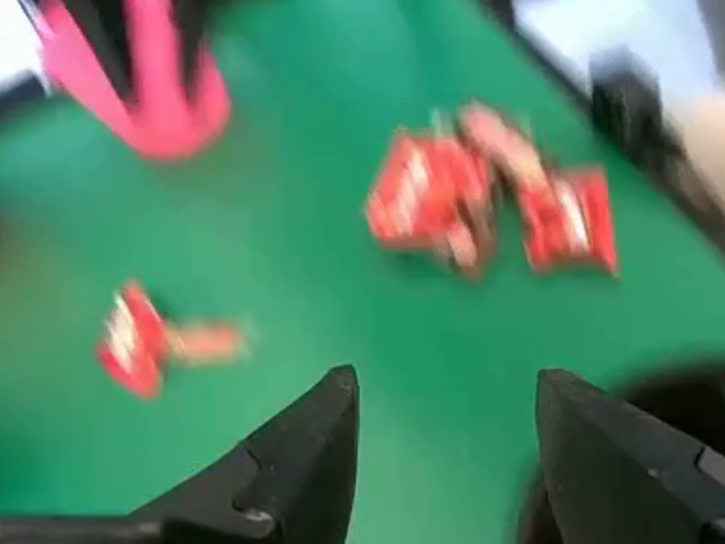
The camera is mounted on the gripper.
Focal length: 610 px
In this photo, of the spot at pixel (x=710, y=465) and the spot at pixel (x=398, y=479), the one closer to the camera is the spot at pixel (x=710, y=465).
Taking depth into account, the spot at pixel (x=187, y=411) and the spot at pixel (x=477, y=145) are 29.0 centimetres apart.
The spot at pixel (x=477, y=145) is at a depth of 46.0 centimetres.
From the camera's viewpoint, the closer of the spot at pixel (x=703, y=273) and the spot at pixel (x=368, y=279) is the spot at pixel (x=703, y=273).
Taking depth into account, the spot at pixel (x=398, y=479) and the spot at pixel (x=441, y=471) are 2.7 centimetres apart.
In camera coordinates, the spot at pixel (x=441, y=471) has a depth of 36.8 centimetres.
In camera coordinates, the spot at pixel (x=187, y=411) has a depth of 44.2 centimetres.
